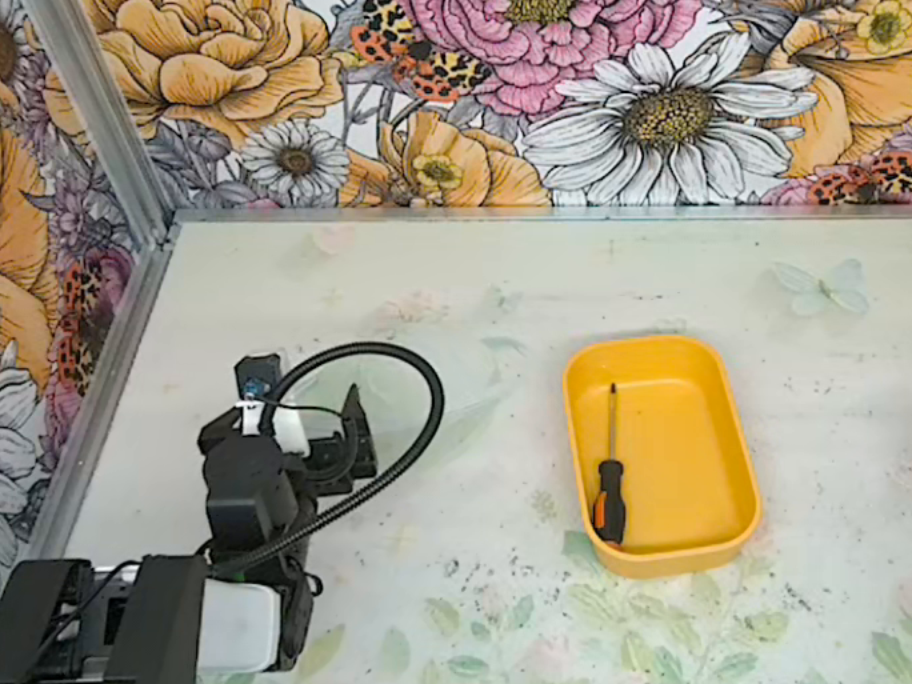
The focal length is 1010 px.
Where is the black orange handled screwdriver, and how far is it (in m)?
(610, 522), 0.948 m
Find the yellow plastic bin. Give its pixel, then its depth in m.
(667, 410), 1.056 m
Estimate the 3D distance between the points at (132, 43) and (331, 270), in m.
0.320
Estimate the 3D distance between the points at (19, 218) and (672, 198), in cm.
72.0
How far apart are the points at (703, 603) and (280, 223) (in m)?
0.698
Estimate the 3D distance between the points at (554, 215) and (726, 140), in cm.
23.8
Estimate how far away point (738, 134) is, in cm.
119.2
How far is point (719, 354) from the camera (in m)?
1.042
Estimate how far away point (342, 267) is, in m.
1.180
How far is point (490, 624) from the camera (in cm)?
91.1
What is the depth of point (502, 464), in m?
1.019
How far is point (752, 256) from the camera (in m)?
1.213
